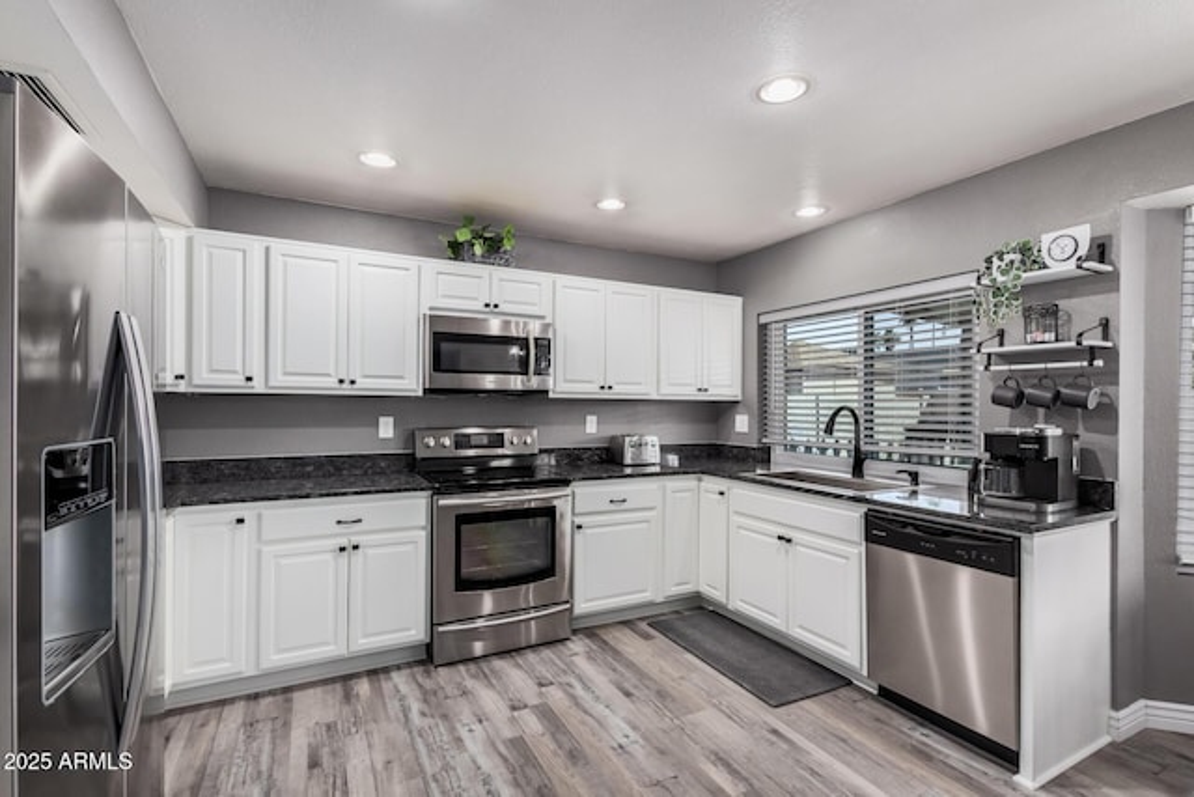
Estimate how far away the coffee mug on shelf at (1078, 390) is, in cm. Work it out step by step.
Opposite edges: (1059, 392), (1102, 392)
Actual size ≈ 18.0 cm
Size in the image = 1102 - 1059 = 43 px
Focal length ≈ 580 px
Distance = focal length · actual size / size in the image = 580 · 18.0 / 43 = 242.8 cm
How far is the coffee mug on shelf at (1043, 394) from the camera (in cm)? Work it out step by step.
Opposite edges: (1024, 392), (1059, 392)
Actual size ≈ 15.5 cm
Size in the image = 1059 - 1024 = 35 px
Distance = focal length · actual size / size in the image = 580 · 15.5 / 35 = 256.9 cm
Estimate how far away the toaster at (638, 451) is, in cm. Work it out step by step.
Opposite edges: (610, 450), (660, 450)
Actual size ≈ 35.1 cm
Size in the image = 660 - 610 = 50 px
Distance = focal length · actual size / size in the image = 580 · 35.1 / 50 = 407.2 cm
